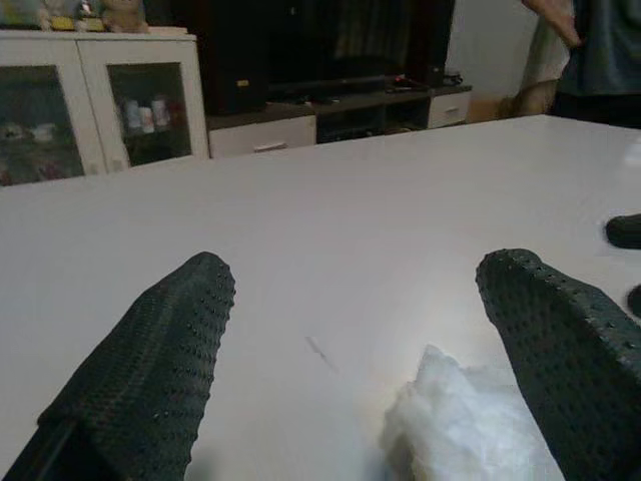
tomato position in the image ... not visible
person position in the image ... (x=581, y=55)
